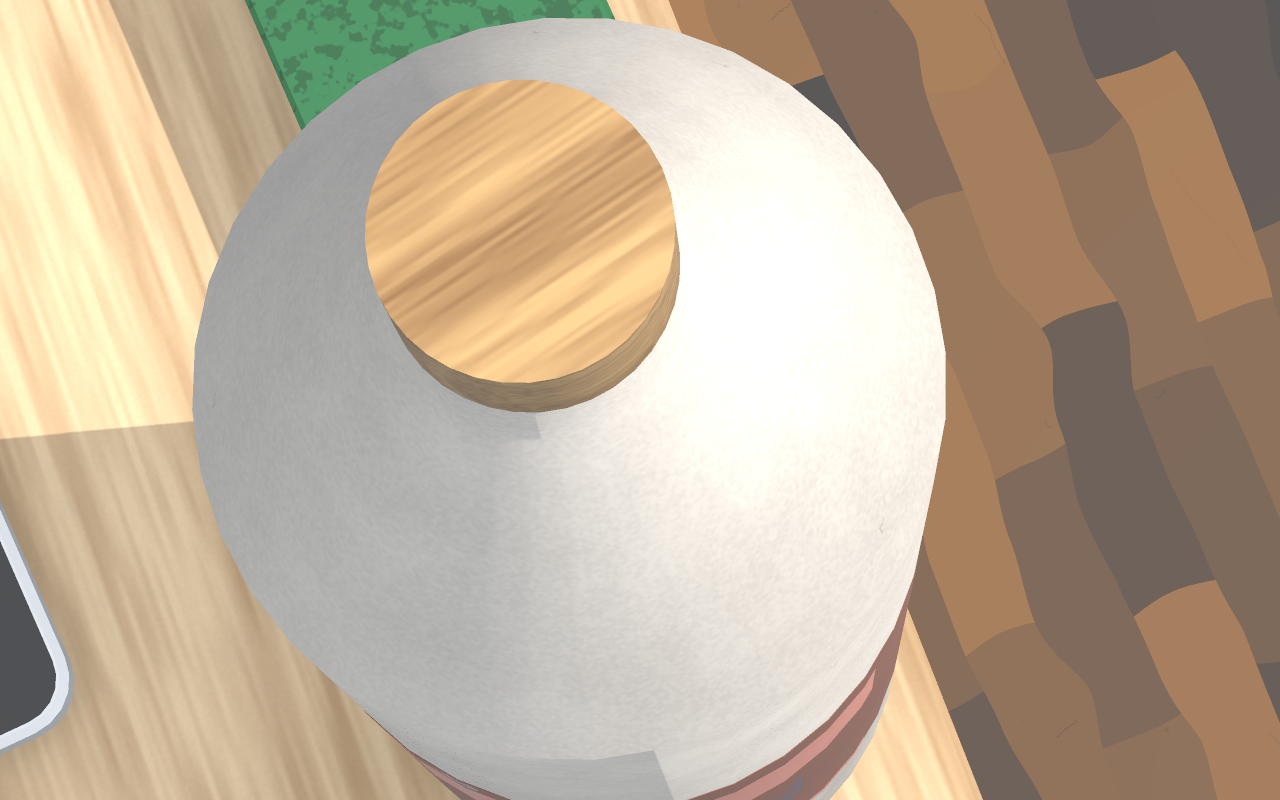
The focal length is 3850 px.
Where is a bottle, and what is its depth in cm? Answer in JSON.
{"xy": [580, 415], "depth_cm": 38.8}
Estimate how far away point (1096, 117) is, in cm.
143.0
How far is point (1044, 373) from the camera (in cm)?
141.3
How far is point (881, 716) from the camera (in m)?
0.672
